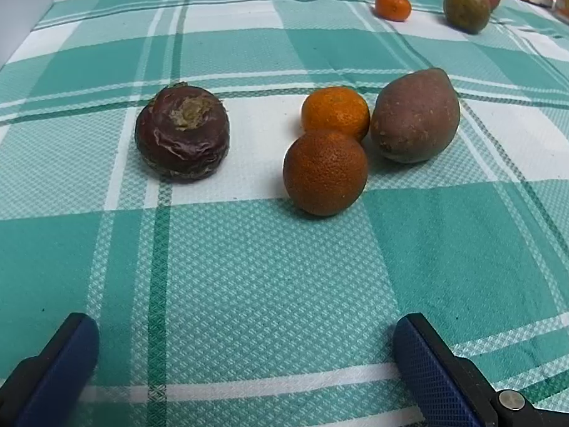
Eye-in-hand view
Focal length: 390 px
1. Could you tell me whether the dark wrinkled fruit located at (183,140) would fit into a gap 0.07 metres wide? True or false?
True
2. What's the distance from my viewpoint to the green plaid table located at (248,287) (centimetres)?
12.5 centimetres
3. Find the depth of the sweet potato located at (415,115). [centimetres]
13.9 centimetres
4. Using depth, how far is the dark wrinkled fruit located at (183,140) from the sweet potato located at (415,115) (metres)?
0.093 metres
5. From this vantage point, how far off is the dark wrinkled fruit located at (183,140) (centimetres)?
14.9 centimetres
